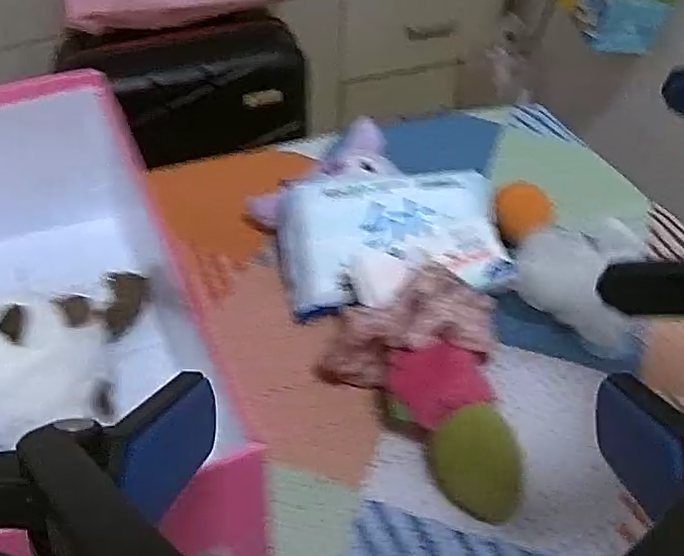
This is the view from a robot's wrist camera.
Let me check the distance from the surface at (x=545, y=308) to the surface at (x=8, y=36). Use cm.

92.8 cm

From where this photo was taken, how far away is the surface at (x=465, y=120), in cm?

60.1 cm

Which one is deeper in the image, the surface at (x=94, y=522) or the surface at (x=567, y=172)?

the surface at (x=567, y=172)

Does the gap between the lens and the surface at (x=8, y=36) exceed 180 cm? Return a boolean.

false

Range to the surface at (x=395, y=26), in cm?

128.0 cm

